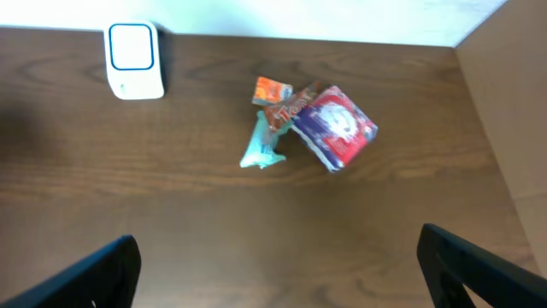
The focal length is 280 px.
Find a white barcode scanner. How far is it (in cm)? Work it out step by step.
Pixel: (132, 46)
Opposite edges: (130, 21), (137, 99)
Size in pixels = sqrt((137 - 130)**2 + (99 - 21)**2) = 78 px
Real size ~ 13.8 cm
Distance = focal length * real size / size in pixels = 280 * 13.8 / 78 = 49.5 cm
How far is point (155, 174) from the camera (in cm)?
50.5
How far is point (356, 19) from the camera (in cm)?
62.3
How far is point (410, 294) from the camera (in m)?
0.51
